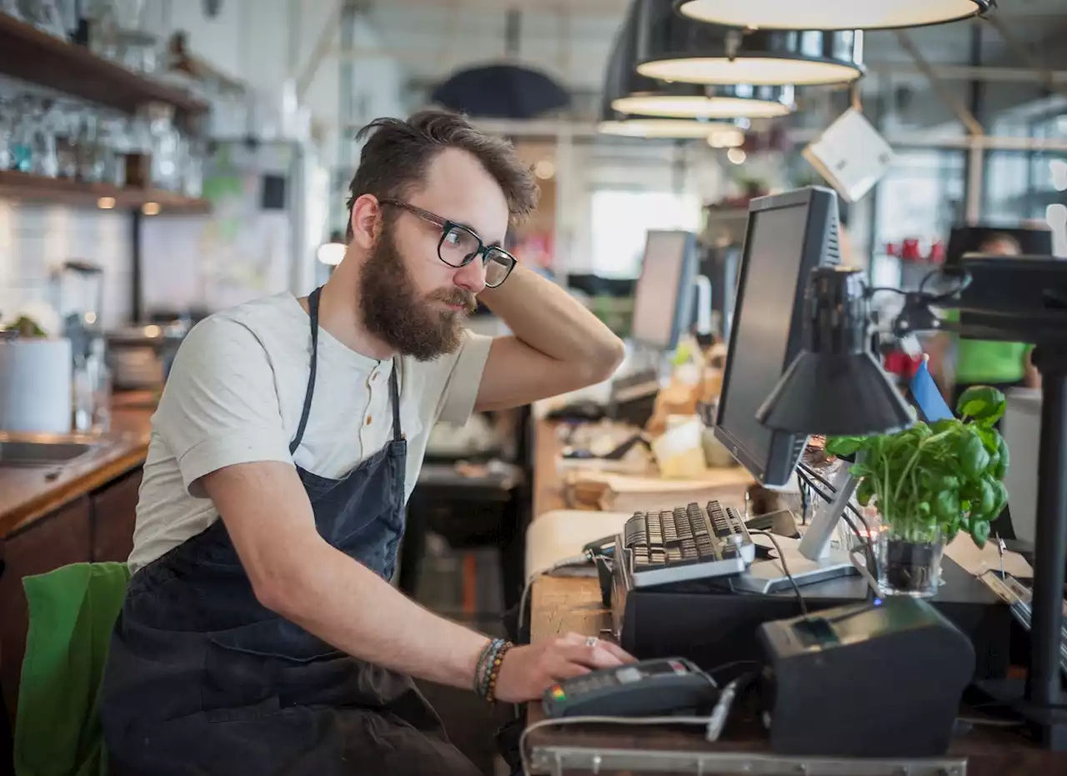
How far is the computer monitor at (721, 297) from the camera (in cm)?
477.0
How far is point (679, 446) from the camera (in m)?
3.045
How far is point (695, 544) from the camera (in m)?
1.605
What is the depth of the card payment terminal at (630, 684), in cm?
136.3
